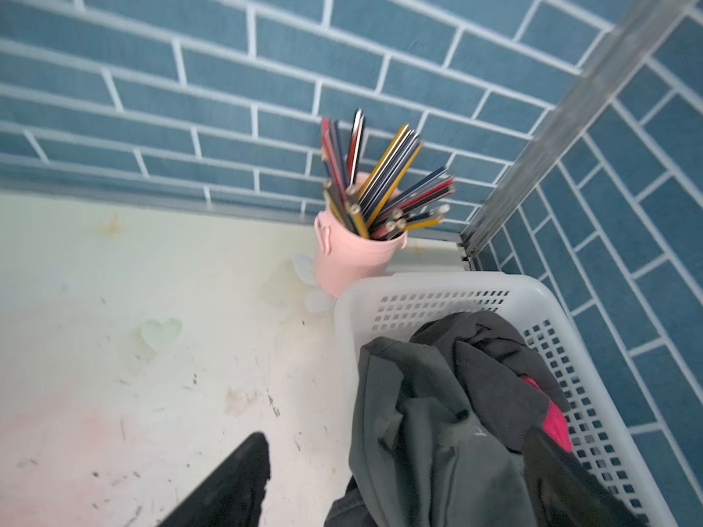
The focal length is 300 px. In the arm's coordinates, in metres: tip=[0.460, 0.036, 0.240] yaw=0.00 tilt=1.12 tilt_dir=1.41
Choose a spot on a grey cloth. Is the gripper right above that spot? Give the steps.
Grey cloth: at (482, 348)
Spot straight below the gripper: (308, 483)
Error right in the picture: about 0.148 m
Error up in the picture: about 0.104 m
Picture right, in the arm's axes = (cos(yaw), sin(yaw)) = (cos(0.00), sin(0.00)) = (1.000, 0.000)
Picture up, in the arm's axes = (-sin(yaw), cos(yaw)) = (0.000, 1.000)
Move = error right * picture right + error up * picture up = 0.148 * (1.000, 0.000) + 0.104 * (0.000, 1.000) = (0.148, 0.104) m
New position = tip + move = (0.460, 0.036) + (0.148, 0.104) = (0.608, 0.140) m
Length of the move = sqrt(0.148^2 + 0.104^2) = 0.181 m
Lined up (within 0.02 m)? 0.181 >= 0.02, so no
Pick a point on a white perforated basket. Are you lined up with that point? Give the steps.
White perforated basket: at (385, 306)
Spot straight below the gripper: (308, 483)
Error right in the picture: about 0.051 m
Error up in the picture: about 0.142 m
Picture right, in the arm's axes = (cos(yaw), sin(yaw)) = (cos(0.00), sin(0.00)) = (1.000, 0.000)
Picture up, in the arm's axes = (-sin(yaw), cos(yaw)) = (0.000, 1.000)
Move = error right * picture right + error up * picture up = 0.051 * (1.000, 0.000) + 0.142 * (0.000, 1.000) = (0.051, 0.142) m
New position = tip + move = (0.460, 0.036) + (0.051, 0.142) = (0.511, 0.178) m
Length of the move = sqrt(0.051^2 + 0.142^2) = 0.151 m
Lined up (within 0.02 m)? 0.151 >= 0.02, so no
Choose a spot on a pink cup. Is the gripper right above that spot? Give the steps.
Pink cup: at (350, 258)
Spot straight below the gripper: (308, 483)
Error right in the picture: about 0.010 m
Error up in the picture: about 0.190 m
Picture right, in the arm's axes = (cos(yaw), sin(yaw)) = (cos(0.00), sin(0.00)) = (1.000, 0.000)
Picture up, in the arm's axes = (-sin(yaw), cos(yaw)) = (0.000, 1.000)
Move = error right * picture right + error up * picture up = 0.010 * (1.000, 0.000) + 0.190 * (0.000, 1.000) = (0.010, 0.190) m
New position = tip + move = (0.460, 0.036) + (0.010, 0.190) = (0.470, 0.226) m
Length of the move = sqrt(0.010^2 + 0.190^2) = 0.190 m
Lined up (within 0.02 m)? 0.190 >= 0.02, so no
